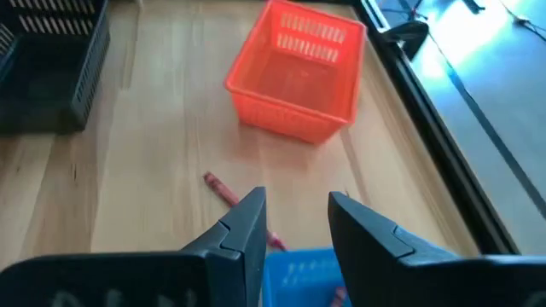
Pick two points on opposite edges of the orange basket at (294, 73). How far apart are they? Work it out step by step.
True size ≈ 11.2 cm
Opposite edges: (240, 54), (357, 89)
Size in pixels = √((357 - 240)² + (89 - 54)²) = 122 px
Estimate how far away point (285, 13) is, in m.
0.31
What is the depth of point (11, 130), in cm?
22.9
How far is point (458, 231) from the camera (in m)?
0.25
